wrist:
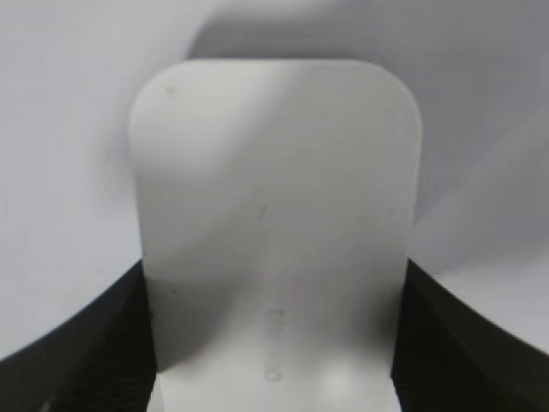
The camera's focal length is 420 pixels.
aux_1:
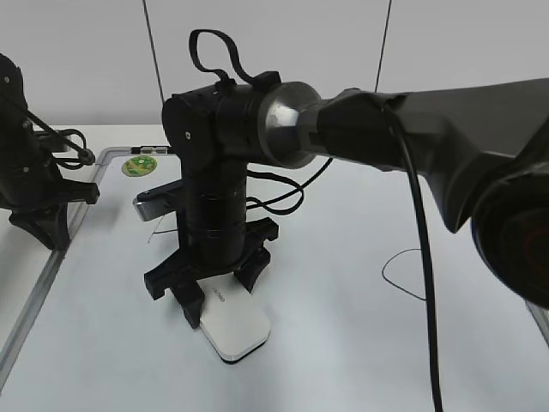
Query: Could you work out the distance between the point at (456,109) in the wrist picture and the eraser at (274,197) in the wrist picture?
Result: Somewhere around 0.062 meters.
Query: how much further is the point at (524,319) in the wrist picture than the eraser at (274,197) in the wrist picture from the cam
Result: About 0.049 meters further away.
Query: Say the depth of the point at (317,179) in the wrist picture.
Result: It's about 0.092 meters away.
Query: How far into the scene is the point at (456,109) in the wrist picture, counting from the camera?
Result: Estimated at 0.119 meters.
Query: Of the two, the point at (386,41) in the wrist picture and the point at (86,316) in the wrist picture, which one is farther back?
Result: Probably the point at (386,41) in the wrist picture.
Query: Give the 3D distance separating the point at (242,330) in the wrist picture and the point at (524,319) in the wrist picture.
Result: Close to 0.100 meters.
